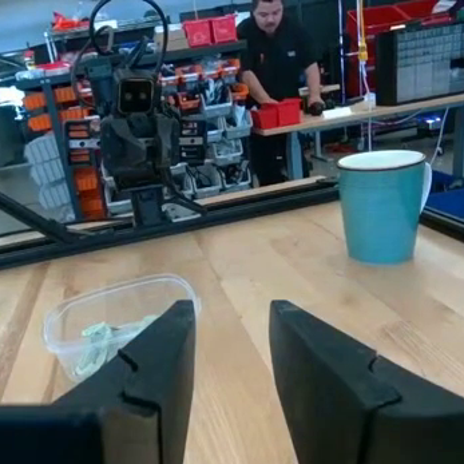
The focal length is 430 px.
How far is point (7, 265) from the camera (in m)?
0.690
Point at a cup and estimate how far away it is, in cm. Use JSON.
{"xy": [387, 175], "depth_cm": 46.6}
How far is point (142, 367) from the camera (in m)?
0.069
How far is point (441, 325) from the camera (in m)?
0.383
